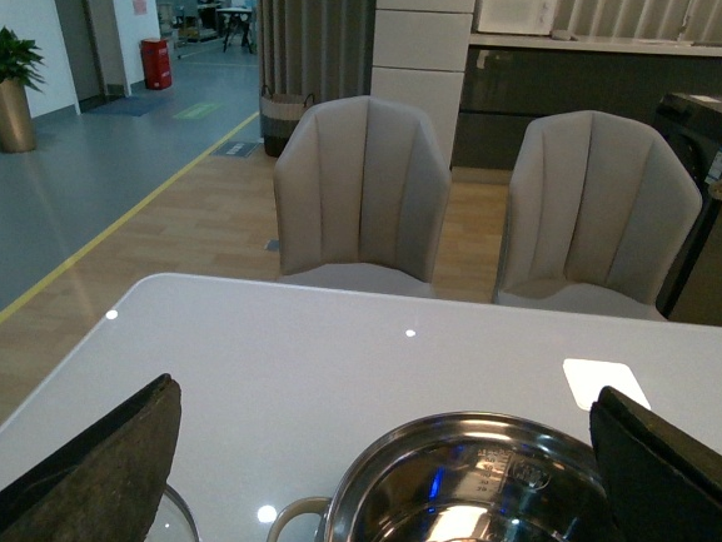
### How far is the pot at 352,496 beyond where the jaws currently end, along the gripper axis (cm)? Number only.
14.8

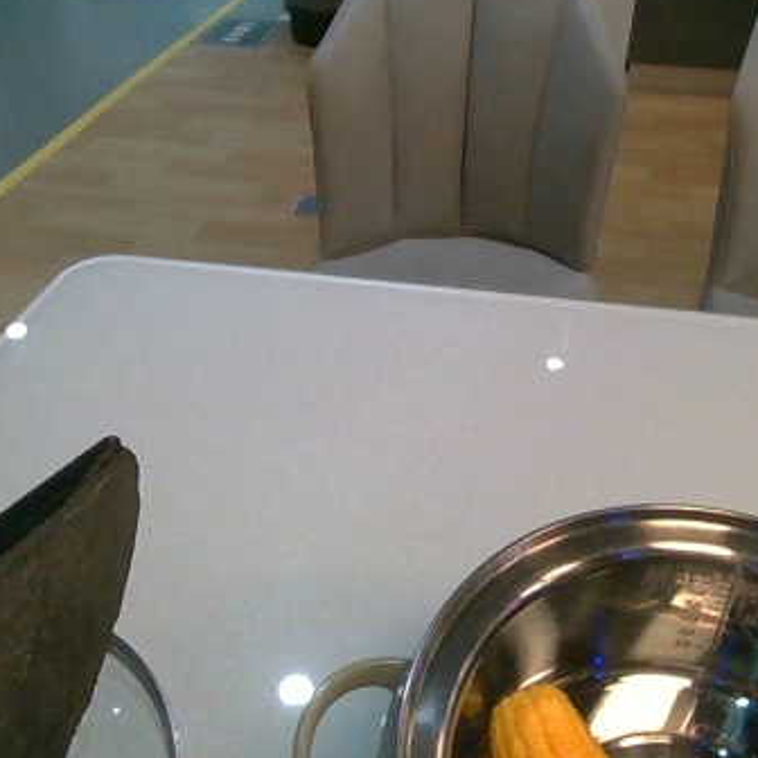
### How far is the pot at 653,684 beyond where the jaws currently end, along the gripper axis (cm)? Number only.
17.6

